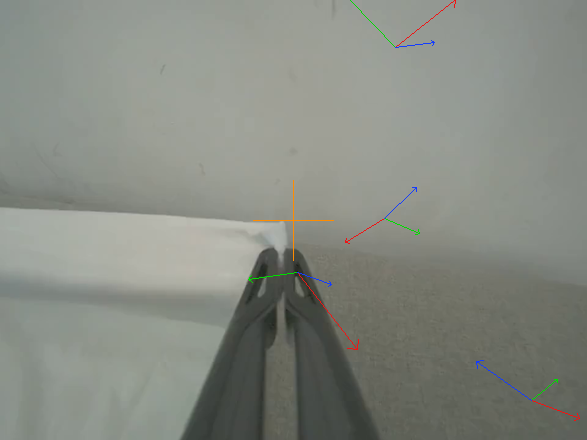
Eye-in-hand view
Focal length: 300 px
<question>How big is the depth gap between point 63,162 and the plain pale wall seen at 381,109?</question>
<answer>110 mm</answer>
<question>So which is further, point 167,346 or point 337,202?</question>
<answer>point 337,202</answer>
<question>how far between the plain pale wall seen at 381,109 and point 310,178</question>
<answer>127 mm</answer>
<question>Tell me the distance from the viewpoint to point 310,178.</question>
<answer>421 mm</answer>
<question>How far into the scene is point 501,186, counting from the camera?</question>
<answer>397 mm</answer>
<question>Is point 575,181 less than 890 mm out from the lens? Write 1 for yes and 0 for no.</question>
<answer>1</answer>
